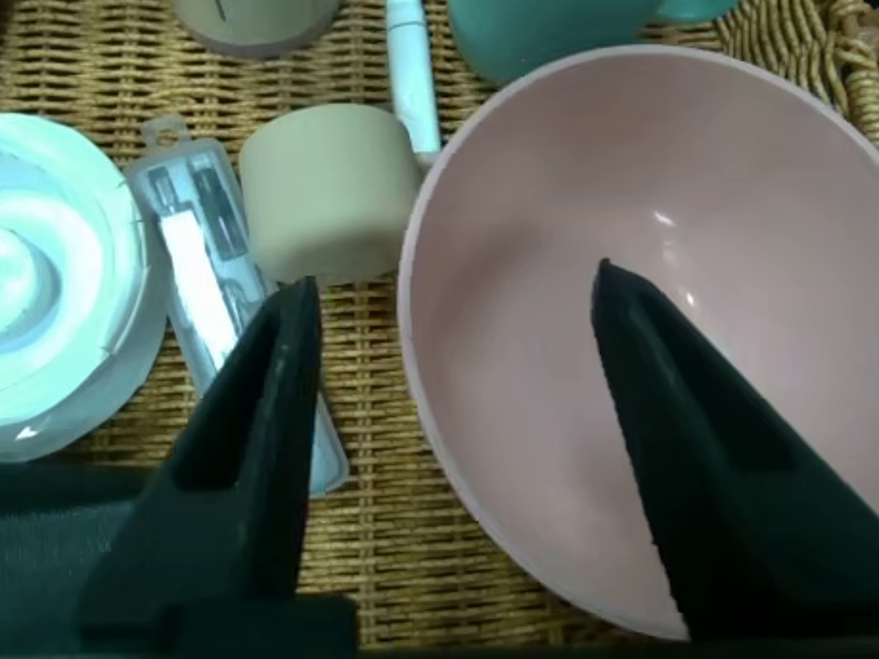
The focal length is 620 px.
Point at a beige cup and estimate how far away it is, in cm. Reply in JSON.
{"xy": [330, 171], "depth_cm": 17.6}
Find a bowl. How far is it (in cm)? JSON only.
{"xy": [653, 159], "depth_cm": 19.7}
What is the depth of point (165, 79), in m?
0.232
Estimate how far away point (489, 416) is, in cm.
19.7
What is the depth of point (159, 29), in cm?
23.5
